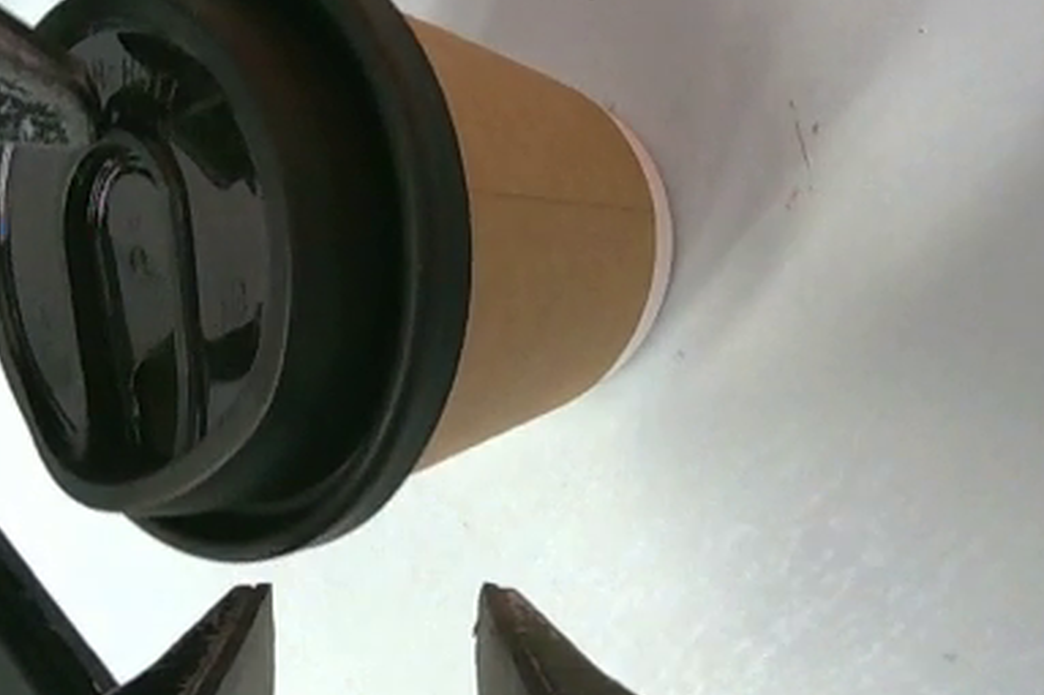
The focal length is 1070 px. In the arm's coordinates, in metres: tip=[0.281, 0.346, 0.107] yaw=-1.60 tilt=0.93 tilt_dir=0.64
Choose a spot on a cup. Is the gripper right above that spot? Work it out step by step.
Cup: pixel (522, 235)
Where the gripper would land: (655, 501)
Offset right in the image: about 0.013 m (measured in the arm's xy plane; from this camera angle, the point appears left of the landing spot)
Offset up in the image: about 0.050 m
Image right, in the arm's axes = (cos(yaw), sin(yaw)) = (cos(-1.60), sin(-1.60)) = (-0.029, -1.000)
Image up, in the arm's axes = (-sin(yaw), cos(yaw)) = (1.000, -0.029)
Move = offset right * image right + offset up * image up = 0.013 * (-0.029, -1.000) + 0.050 * (1.000, -0.029) = (0.050, -0.014) m
Target = tip + move = (0.281, 0.346) + (0.050, -0.014) = (0.331, 0.332) m
Distance to move = sqrt(0.050^2 + (-0.014)^2) = 0.052 m
Lined up (within 0.02 m)? 0.052 >= 0.02, so no
